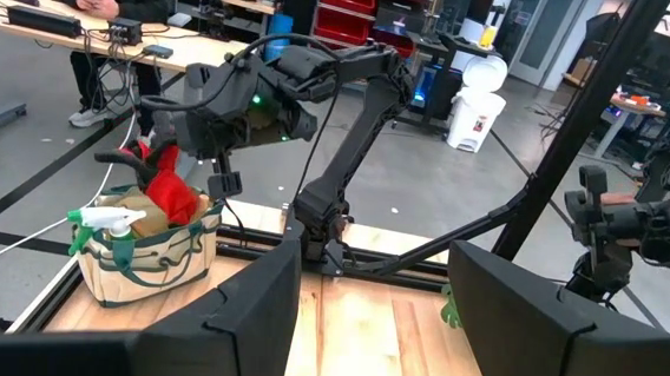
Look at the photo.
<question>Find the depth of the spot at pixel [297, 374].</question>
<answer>The distance between the lens and the spot at pixel [297, 374] is 56.0 centimeters.</answer>
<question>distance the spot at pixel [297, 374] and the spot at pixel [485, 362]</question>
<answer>The spot at pixel [297, 374] and the spot at pixel [485, 362] sit about 54.0 centimeters from each other.</answer>
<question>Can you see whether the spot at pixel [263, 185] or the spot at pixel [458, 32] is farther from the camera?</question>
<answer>Of the spot at pixel [263, 185] and the spot at pixel [458, 32], the one farther from the camera is the spot at pixel [458, 32].</answer>
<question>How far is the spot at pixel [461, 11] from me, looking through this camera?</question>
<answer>The depth at the spot at pixel [461, 11] is 399.7 centimeters.</answer>
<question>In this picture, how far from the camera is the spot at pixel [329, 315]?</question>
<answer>The distance from the camera to the spot at pixel [329, 315] is 67.0 centimeters.</answer>
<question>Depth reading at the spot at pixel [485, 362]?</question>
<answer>The image puts the spot at pixel [485, 362] at a depth of 8.4 centimeters.</answer>
